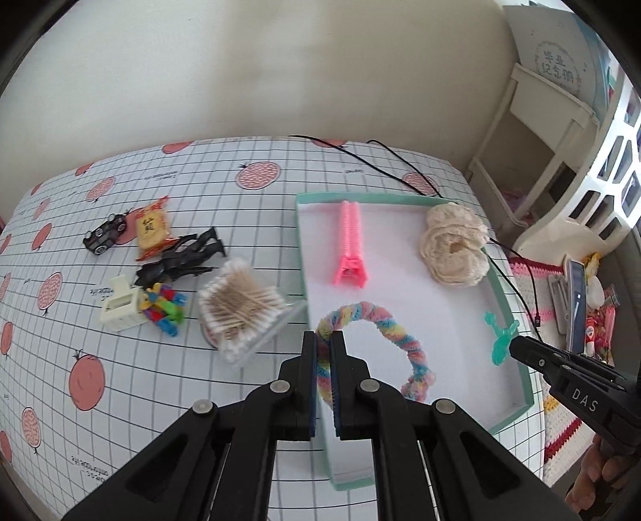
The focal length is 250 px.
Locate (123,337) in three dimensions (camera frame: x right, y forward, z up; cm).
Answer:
(-20.8, 19.4, -6.6)

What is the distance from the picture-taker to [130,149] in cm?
41.3

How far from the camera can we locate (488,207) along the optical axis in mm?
429

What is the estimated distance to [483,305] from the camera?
257mm

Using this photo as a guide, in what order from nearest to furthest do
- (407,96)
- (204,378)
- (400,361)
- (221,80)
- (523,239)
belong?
(204,378)
(400,361)
(523,239)
(221,80)
(407,96)

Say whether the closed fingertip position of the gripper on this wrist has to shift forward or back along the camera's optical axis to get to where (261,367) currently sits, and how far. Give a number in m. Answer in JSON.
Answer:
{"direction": "forward", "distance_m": 0.074}

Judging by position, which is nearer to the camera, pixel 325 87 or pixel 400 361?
pixel 400 361

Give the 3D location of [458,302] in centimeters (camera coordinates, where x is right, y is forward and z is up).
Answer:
(16.2, 25.5, -3.1)

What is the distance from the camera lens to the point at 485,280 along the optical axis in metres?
0.263

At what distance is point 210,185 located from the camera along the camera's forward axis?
1.039ft

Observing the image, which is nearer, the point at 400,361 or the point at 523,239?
the point at 400,361

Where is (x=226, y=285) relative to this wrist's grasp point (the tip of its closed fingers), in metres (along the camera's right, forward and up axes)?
(-0.082, 0.077, 0.027)

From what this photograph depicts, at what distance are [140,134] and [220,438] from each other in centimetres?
63.9

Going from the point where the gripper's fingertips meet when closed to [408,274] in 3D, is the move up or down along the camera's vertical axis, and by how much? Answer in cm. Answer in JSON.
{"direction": "up", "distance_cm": 3.6}

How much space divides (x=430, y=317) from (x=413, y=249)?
88 mm

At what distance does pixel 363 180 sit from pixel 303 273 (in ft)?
0.685

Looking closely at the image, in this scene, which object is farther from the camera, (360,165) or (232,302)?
(360,165)

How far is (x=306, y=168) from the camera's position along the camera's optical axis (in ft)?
1.161

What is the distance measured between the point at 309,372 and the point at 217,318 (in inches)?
5.30

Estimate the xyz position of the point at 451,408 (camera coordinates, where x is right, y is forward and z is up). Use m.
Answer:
(0.042, 0.062, -0.042)

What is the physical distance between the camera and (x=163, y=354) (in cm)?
19.5

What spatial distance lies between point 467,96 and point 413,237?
1.263 ft

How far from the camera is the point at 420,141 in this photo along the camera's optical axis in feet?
1.521

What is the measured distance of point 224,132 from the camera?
43.9 centimetres

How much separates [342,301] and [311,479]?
0.565 ft

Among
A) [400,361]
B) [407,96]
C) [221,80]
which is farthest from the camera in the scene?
[407,96]

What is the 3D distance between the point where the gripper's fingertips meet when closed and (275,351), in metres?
0.098
